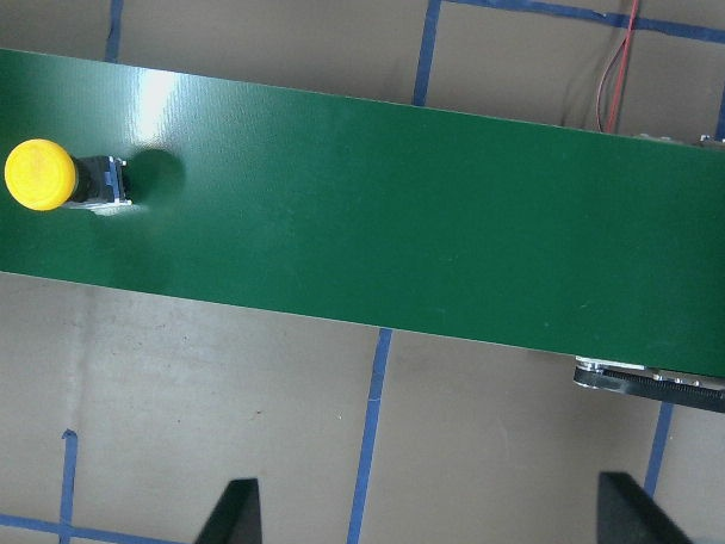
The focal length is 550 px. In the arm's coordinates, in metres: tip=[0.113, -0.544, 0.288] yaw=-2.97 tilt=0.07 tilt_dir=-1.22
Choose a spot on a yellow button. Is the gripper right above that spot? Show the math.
Yellow button: at (39, 175)
Spot straight below the gripper: (405, 342)
Offset right in the picture ≈ -0.204 m
Offset up in the picture ≈ 0.118 m
Picture right, in the arm's axes = (cos(yaw), sin(yaw)) = (cos(-2.97), sin(-2.97)) = (-0.985, -0.171)
Picture up, in the arm's axes = (-sin(yaw), cos(yaw)) = (0.171, -0.985)
Move = offset right × picture right + offset up × picture up = -0.204 × (-0.985, -0.171) + 0.118 × (0.171, -0.985) = (0.221, -0.081) m
Goal = tip + move = (0.113, -0.544) + (0.221, -0.081) = (0.334, -0.625) m
Length of the move = √(0.221² + (-0.081)²) = 0.235 m
Lined up (within 0.02 m)? 0.235 ≥ 0.02, so no
